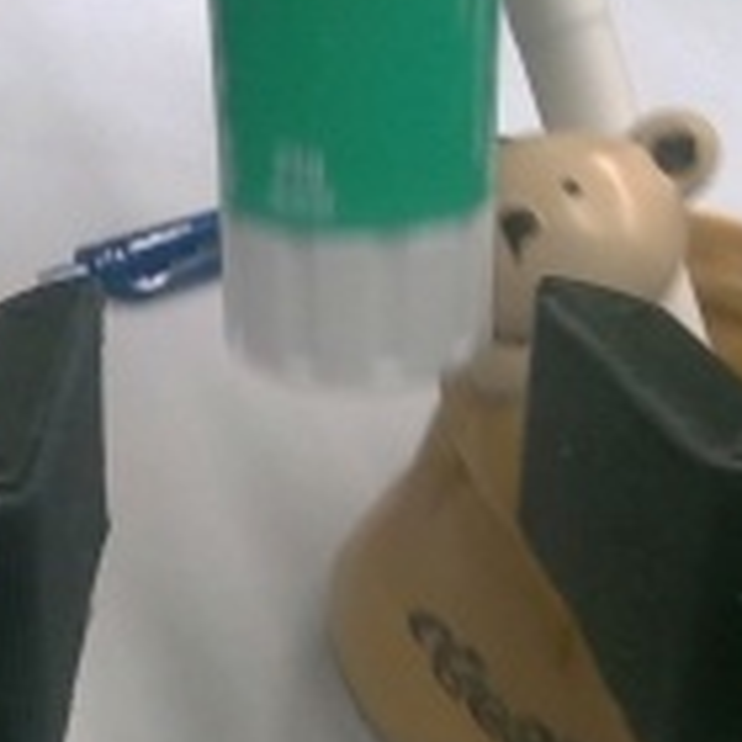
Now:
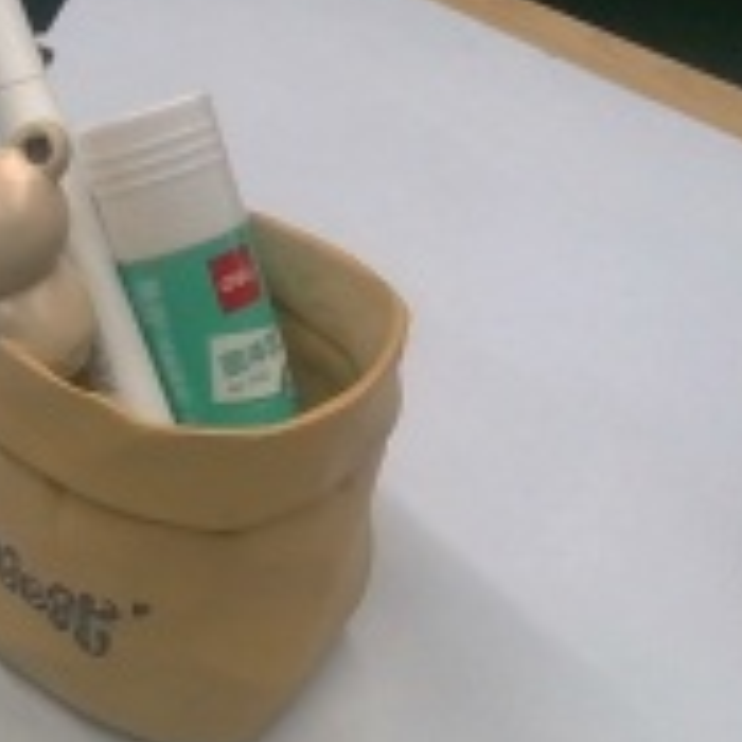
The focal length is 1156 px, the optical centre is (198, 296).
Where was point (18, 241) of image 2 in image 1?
[629, 277]
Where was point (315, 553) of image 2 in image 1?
out of view
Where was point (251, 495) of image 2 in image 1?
out of view
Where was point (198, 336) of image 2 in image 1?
out of view
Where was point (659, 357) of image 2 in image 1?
out of view
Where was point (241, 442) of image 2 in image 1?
out of view
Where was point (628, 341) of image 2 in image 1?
out of view
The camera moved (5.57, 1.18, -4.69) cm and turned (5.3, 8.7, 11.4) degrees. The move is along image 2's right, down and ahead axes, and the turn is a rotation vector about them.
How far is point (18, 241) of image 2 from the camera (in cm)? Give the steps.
In image 1: (629, 277)
Lens distortion: small
Without the rotation = (629, 277) rotated by (-5.3, -8.7, -11.4) degrees = (438, 318)
Parallax in x = 438 - 18 = 420 px
Pixels from centre = 438 - 198 = 240 px
Depth = (focal length * move right - pixels from centre * move ahead) / parallax = (1156 * 5.57 - 240 * (-4.69)) / 420 = (6438.92 - (-1125.6)) / 420 = 7564.52 / 420 = 18.0 cm
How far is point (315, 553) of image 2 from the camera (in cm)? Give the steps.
In image 1: out of view, so can't triangulate
Depth: about 19.0 cm
